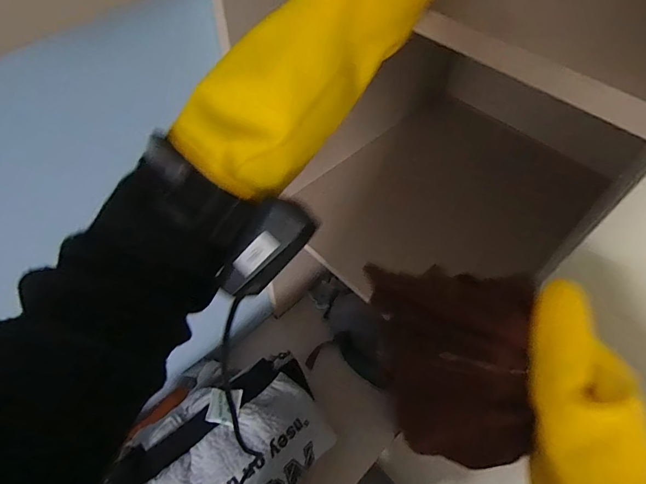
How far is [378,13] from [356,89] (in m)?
0.044

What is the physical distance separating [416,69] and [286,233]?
0.774 metres

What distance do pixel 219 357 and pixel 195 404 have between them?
138 mm

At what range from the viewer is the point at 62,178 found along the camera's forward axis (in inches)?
18.75

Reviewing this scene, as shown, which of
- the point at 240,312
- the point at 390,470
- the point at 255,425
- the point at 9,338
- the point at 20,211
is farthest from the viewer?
the point at 390,470

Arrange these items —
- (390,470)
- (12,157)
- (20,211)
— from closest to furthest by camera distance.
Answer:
(12,157) < (20,211) < (390,470)

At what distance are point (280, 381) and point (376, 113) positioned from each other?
24.22 inches

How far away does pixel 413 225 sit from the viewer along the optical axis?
32.71 inches

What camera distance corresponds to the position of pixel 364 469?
2.939ft

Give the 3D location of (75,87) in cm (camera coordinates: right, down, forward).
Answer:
(-24.8, -15.5, 39.0)

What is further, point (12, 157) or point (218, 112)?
point (12, 157)

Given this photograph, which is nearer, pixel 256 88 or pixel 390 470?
pixel 256 88

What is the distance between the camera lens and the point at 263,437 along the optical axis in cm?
73.7

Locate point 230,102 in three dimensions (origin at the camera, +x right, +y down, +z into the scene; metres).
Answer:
(-0.051, -0.077, 0.214)

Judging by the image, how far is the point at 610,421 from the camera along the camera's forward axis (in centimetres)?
18.0

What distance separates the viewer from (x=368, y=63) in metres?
0.231

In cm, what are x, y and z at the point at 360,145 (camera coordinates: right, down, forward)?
(8.2, -21.2, 85.2)

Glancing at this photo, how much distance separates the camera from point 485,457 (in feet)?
0.765

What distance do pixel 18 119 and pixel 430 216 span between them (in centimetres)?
69.5

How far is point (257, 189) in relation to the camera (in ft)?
0.785

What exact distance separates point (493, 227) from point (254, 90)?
0.683 m

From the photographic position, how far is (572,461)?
7.18 inches

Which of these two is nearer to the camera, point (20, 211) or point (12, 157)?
point (12, 157)
